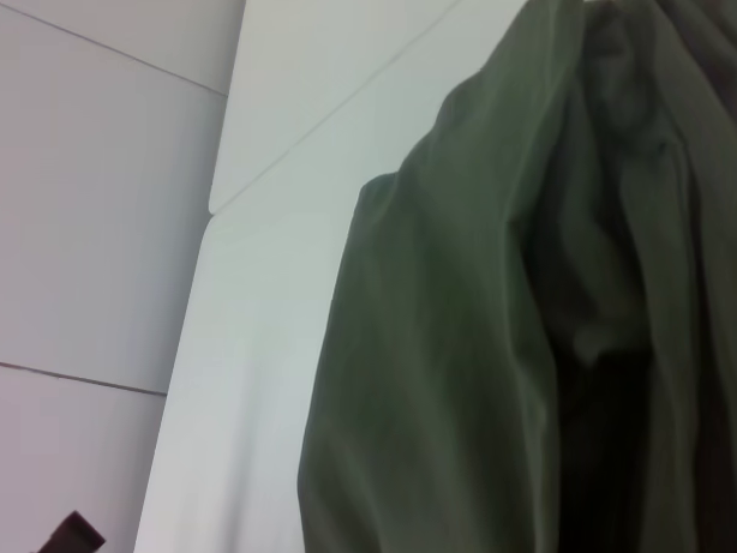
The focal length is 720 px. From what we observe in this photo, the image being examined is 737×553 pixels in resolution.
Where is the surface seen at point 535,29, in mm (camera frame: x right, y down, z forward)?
(65, -95, 283)

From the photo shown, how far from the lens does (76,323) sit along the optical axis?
82.7 cm

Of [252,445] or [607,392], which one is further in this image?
[252,445]

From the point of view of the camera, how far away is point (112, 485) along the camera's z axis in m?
0.816

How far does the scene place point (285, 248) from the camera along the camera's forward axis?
627 mm

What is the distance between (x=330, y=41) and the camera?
2.181 ft

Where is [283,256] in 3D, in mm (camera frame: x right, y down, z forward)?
(-73, -18, 626)

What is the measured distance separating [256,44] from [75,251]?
0.325 m

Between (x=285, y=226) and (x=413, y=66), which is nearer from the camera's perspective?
(x=413, y=66)

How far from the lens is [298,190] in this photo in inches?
25.16

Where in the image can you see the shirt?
[463, 353]

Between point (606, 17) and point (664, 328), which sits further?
point (606, 17)

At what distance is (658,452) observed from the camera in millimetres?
231

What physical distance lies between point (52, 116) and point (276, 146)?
12.23 inches

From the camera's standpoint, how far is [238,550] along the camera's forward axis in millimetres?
543

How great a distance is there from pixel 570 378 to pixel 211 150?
0.786m

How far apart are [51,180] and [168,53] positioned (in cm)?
23.3

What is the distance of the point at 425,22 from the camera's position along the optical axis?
50.2 cm
